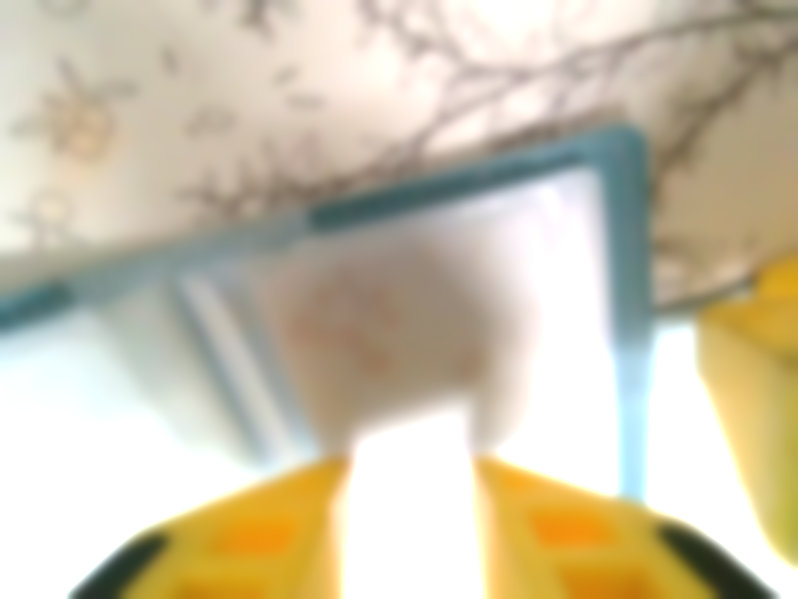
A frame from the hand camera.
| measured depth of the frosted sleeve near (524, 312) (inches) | 3.7 |
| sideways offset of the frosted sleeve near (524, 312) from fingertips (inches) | right: 0.8 |
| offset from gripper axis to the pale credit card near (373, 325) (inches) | left: 0.3 and up: 1.1 |
